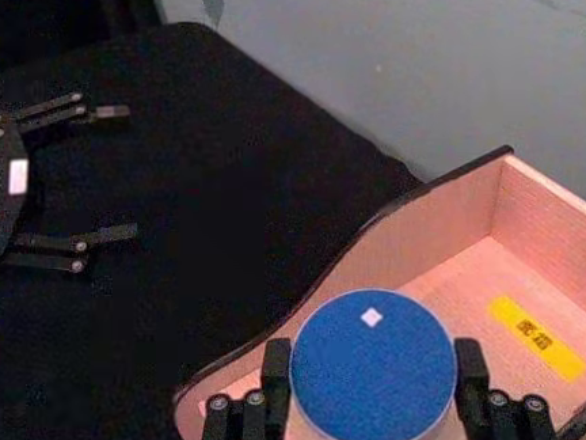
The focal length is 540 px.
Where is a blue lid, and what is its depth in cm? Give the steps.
Position in the image: (373, 364)
Edges: (290, 369), (455, 369)
Apparent size = 455 - 290 = 165 px
Real size ≈ 4.6 cm
Depth = focal length * real size / apparent size = 540 * 4.6 / 165 = 15.1 cm
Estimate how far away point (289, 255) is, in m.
0.403
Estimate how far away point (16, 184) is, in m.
0.268
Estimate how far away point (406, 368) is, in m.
0.149
